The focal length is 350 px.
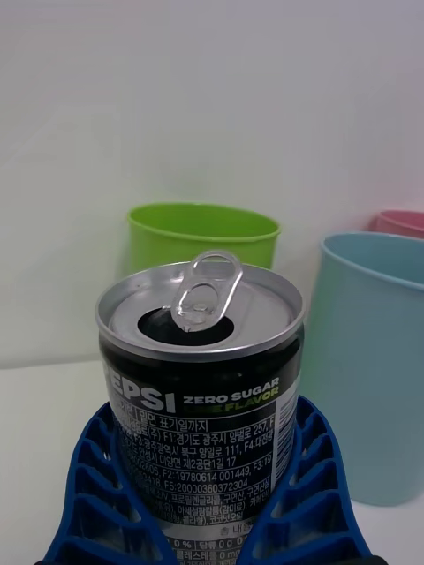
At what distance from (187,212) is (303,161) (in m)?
0.172

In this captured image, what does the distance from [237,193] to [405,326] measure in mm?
275

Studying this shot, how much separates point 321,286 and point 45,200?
0.318 meters

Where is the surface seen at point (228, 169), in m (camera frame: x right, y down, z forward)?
(0.023, -0.147, 0.442)

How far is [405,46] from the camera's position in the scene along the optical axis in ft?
1.443

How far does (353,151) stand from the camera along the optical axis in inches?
18.87

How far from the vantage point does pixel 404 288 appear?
0.247m

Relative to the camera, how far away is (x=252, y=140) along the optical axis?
436 millimetres

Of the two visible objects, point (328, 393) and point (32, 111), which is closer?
point (328, 393)

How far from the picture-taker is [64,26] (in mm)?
339

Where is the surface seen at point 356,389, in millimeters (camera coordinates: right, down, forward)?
(124, 90, 295)

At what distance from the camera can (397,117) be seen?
0.476 metres

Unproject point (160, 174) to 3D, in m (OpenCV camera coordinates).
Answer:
(-0.061, -0.134, 0.422)

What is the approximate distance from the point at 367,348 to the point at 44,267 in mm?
370

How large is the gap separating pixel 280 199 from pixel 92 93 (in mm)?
264

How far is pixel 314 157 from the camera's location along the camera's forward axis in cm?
46.7

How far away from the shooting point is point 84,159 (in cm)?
39.2

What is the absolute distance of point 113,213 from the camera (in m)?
0.425

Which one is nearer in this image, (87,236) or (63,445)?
(63,445)

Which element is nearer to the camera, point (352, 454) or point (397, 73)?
point (352, 454)

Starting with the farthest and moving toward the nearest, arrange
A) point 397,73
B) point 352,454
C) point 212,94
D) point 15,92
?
1. point 397,73
2. point 212,94
3. point 15,92
4. point 352,454

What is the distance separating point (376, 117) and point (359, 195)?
0.105m

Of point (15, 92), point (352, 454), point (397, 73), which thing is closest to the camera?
point (352, 454)
